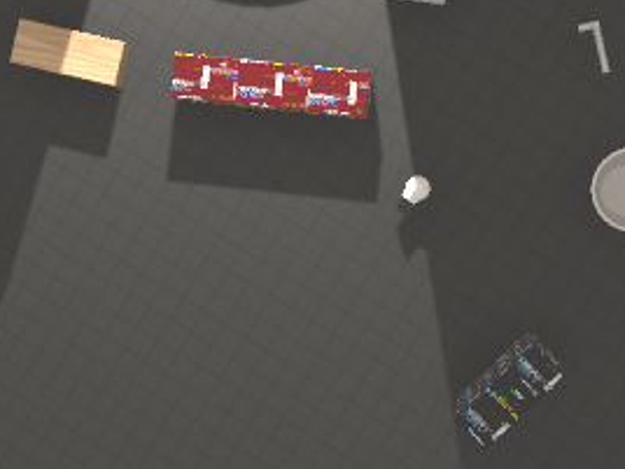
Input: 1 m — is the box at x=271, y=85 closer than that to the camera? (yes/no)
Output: No
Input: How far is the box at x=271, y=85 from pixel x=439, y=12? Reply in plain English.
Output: The direct distance between the box at x=271, y=85 and pixel x=439, y=12 works out to 0.18 m.
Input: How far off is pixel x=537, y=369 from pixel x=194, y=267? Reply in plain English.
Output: The 3D distance between pixel x=194, y=267 and pixel x=537, y=369 comes to 0.38 m.
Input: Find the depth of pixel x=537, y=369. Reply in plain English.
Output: Measured from the camera, pixel x=537, y=369 is 1.35 m away.
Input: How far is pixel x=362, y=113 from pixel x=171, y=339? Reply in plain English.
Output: The distance from pixel x=362, y=113 to pixel x=171, y=339 is 0.29 m.
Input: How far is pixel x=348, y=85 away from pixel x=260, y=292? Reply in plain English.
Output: Pixel x=348, y=85 and pixel x=260, y=292 sit about 0.22 m from each other.
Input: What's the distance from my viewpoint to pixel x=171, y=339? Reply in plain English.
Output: Measured from the camera, pixel x=171, y=339 is 1.56 m away.
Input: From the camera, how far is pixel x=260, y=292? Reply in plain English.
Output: Along the camera's viewing axis, pixel x=260, y=292 is 1.55 m out.
